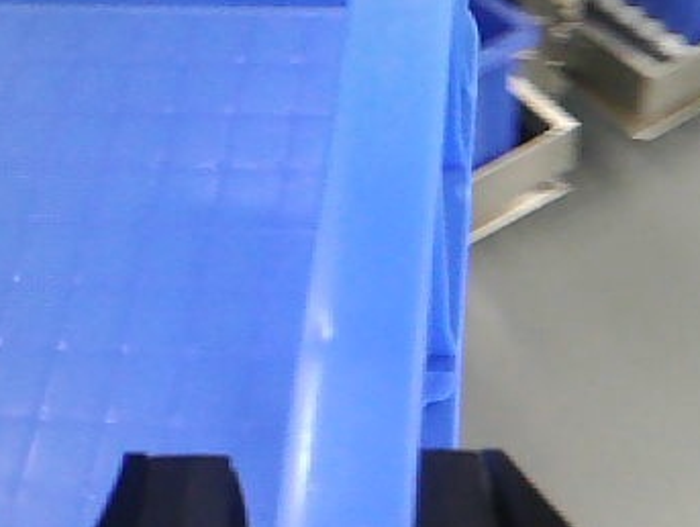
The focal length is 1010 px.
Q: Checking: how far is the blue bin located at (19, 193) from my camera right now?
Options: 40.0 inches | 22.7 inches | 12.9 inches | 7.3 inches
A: 12.9 inches
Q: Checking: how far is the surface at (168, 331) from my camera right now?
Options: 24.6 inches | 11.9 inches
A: 11.9 inches
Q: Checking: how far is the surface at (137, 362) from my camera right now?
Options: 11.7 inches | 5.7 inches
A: 11.7 inches
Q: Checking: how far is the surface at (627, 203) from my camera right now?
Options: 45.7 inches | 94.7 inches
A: 45.7 inches
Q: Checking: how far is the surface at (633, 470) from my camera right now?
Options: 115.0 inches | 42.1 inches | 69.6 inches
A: 42.1 inches
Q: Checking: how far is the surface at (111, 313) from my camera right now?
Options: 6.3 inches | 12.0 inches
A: 12.0 inches
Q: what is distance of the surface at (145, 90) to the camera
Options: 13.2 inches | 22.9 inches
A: 13.2 inches
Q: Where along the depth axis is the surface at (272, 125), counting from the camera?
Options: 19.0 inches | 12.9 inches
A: 12.9 inches
